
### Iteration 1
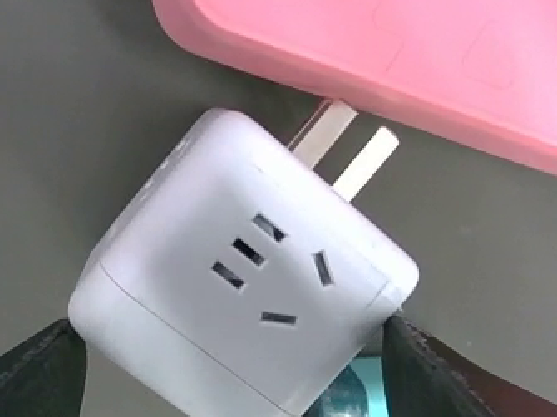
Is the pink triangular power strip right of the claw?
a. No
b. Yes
b

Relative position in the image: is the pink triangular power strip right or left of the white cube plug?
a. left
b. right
b


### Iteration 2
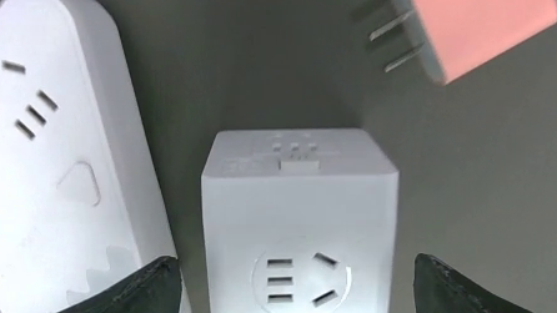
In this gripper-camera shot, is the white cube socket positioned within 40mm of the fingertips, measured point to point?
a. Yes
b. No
a

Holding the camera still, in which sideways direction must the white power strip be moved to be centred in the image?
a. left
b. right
b

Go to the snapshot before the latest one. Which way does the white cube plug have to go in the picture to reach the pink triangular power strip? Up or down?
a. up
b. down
a


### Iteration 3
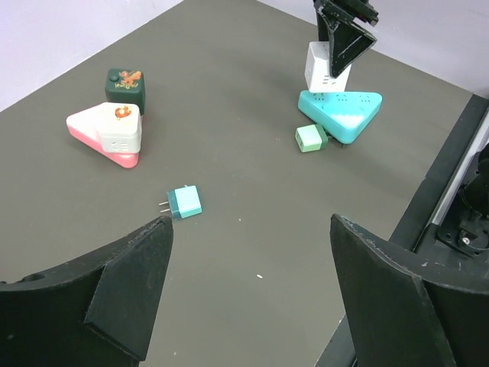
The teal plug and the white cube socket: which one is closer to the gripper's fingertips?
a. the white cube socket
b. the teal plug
b

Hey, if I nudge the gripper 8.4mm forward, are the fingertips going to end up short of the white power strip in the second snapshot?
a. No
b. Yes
b

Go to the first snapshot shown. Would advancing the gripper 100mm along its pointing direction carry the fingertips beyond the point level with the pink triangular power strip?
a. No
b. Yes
b

